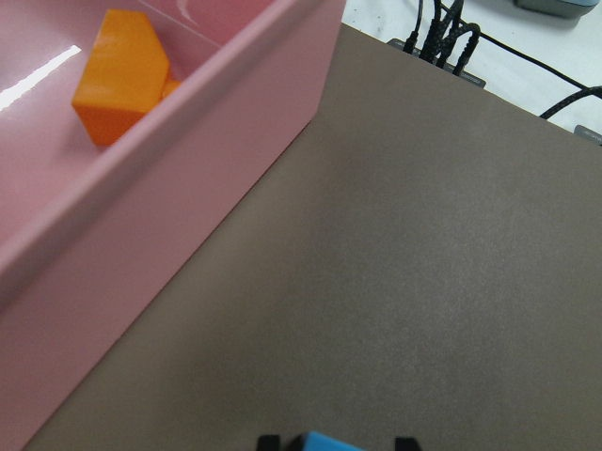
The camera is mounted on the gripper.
**depth check: the spot at pixel <262, 412> beyond the spot at pixel <226, 23>?**
No

**How far from the camera would you say the spot at pixel <130, 268> is, in cm?**
14.8

**Give an estimate of the distance between the spot at pixel <262, 412> and the spot at pixel <226, 23>. Answer in cm.**
19.8

**Where along the depth axis is the spot at pixel <402, 35>, counting from the camera, in cm?**
42.5

**What's the camera's distance to the spot at pixel <582, 159>, in cm?**
24.0

**the depth at the spot at pixel <48, 148>, in cm?**
21.8

